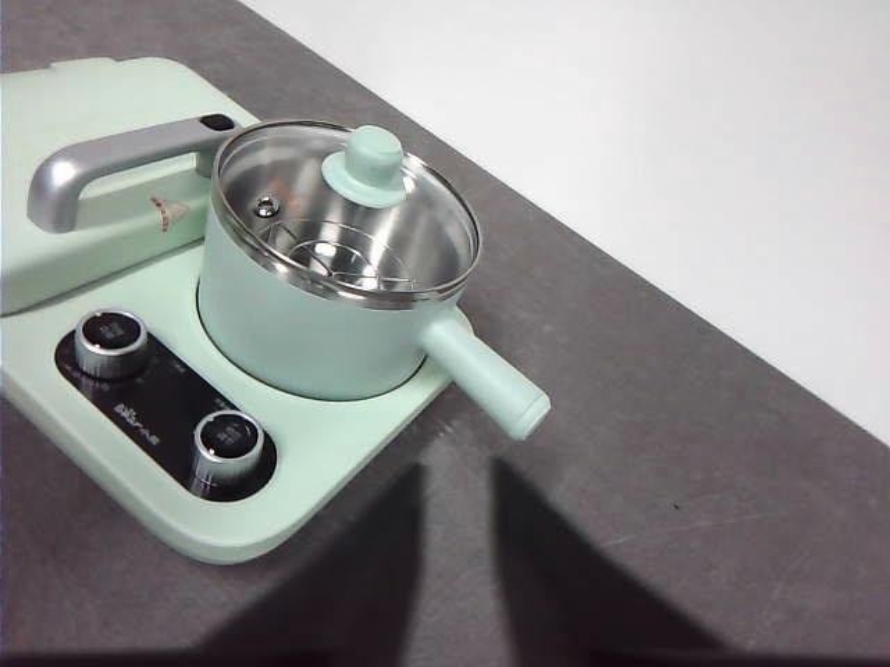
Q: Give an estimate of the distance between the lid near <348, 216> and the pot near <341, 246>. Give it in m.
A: 0.020
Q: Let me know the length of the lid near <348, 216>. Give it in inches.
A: 6.0
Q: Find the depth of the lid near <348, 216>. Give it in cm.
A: 40.5
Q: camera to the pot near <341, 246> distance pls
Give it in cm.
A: 40.7
